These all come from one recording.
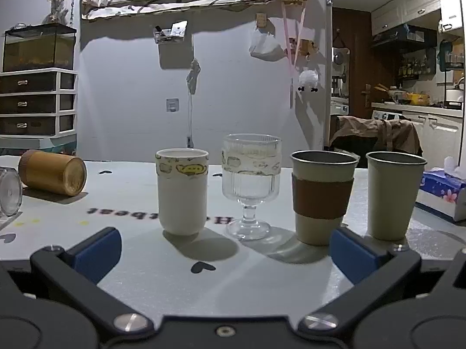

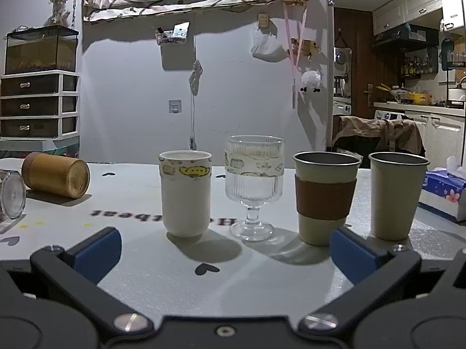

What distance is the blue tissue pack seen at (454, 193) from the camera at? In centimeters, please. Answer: 39.6
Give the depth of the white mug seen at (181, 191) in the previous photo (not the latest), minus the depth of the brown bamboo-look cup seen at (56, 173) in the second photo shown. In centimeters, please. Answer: -11.8
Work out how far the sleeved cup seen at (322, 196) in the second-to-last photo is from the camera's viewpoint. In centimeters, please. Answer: 35.1
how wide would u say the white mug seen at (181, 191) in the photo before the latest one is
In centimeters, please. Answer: 5.9
